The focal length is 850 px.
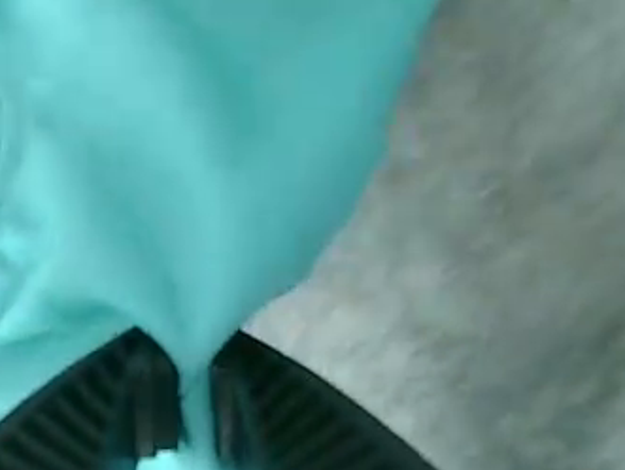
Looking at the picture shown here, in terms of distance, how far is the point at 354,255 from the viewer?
0.227 m

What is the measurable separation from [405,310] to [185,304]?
0.357 feet

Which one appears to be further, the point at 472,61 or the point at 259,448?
the point at 472,61

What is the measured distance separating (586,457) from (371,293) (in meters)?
0.073

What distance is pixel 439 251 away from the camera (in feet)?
0.740

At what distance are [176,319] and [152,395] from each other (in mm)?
17

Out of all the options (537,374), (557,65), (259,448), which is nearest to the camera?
(259,448)

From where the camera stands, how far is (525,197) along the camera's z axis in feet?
0.724

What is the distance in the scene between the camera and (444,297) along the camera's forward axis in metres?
0.229

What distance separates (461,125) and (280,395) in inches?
4.71

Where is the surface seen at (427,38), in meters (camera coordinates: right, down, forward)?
(0.028, -0.048, 0.210)

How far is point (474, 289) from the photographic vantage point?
0.748ft

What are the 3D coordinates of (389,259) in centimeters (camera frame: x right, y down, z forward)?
(2.0, 0.6, 22.7)

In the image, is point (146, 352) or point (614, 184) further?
point (614, 184)

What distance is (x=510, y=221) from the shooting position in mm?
223

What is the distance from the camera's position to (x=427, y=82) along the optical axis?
0.699ft

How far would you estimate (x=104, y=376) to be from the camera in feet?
0.374
